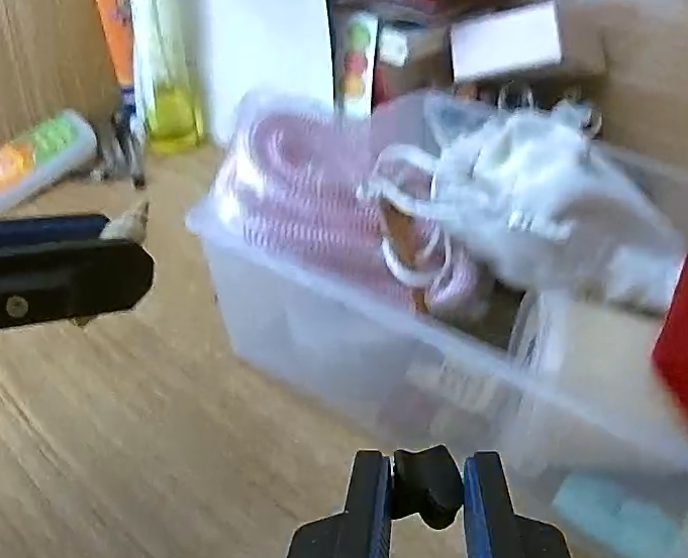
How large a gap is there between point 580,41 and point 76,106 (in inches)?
15.48

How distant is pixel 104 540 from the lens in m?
0.209

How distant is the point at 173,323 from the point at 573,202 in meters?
0.202

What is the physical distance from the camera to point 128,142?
1.526 feet

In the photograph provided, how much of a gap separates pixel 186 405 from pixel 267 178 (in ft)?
0.347

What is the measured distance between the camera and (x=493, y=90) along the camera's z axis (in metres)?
0.355

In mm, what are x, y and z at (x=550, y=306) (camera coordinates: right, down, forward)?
(65, 8, 192)

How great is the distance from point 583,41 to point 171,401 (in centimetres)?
30.0

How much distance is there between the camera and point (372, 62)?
0.358 metres

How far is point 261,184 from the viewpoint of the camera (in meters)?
0.226

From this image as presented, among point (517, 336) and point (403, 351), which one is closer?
point (403, 351)

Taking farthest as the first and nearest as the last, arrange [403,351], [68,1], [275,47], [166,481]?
[68,1] → [275,47] → [166,481] → [403,351]

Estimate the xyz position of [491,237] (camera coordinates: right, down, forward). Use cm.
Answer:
(4.8, -1.4, 20.2)

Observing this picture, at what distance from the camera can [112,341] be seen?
0.979ft

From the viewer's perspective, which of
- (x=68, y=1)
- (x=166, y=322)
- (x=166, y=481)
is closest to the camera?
(x=166, y=481)

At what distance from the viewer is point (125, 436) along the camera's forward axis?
0.249 m

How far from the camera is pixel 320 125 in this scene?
25.4 cm

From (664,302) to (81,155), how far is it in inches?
15.92

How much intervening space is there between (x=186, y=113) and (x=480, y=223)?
12.35 inches

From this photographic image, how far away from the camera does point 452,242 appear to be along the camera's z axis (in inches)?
9.11

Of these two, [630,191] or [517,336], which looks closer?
[630,191]

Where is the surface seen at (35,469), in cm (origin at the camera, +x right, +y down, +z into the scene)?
(-13.4, 7.8, 23.6)

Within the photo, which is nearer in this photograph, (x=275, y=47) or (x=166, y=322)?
(x=166, y=322)
